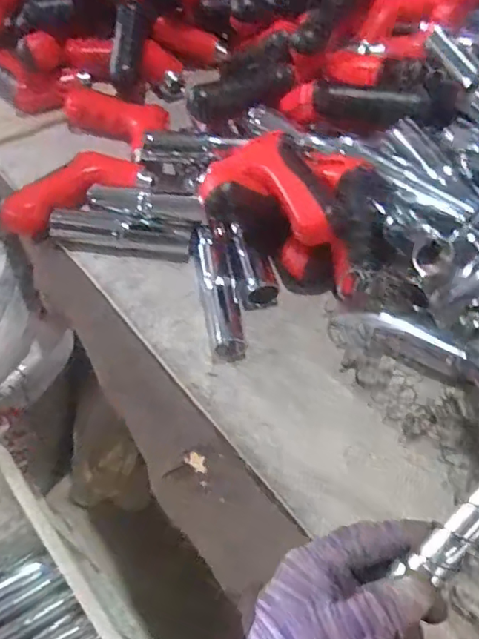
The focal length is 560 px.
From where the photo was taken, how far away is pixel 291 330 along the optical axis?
1.491 ft

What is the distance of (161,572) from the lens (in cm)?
94.9

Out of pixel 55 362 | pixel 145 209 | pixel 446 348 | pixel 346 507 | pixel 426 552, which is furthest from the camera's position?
pixel 55 362

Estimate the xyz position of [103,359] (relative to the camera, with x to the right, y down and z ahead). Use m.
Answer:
(-0.110, 0.032, 0.450)

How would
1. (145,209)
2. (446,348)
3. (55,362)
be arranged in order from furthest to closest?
(55,362) > (145,209) > (446,348)

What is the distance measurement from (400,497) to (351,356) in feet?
0.360

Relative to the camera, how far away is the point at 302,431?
1.337 feet

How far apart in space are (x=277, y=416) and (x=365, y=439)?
0.066 m

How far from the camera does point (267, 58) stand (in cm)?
56.2

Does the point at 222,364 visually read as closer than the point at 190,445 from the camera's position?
No

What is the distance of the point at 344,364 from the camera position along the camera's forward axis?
43.2 cm

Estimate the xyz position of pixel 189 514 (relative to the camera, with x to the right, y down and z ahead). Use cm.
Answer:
(-3.4, 13.3, 37.7)

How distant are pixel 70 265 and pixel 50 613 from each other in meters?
0.563

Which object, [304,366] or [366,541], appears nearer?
[366,541]

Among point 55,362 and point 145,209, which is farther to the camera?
point 55,362

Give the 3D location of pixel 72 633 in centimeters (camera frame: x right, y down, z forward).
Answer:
(-23.3, 43.9, 77.0)

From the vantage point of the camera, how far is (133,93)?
607 mm

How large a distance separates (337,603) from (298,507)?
0.334 feet

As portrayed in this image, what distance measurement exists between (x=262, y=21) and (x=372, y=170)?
23.5 cm

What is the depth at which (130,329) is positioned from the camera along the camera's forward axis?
447 mm

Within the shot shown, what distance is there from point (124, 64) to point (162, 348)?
32.2 centimetres

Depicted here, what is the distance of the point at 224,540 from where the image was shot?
0.369 metres

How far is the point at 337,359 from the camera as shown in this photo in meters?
0.437
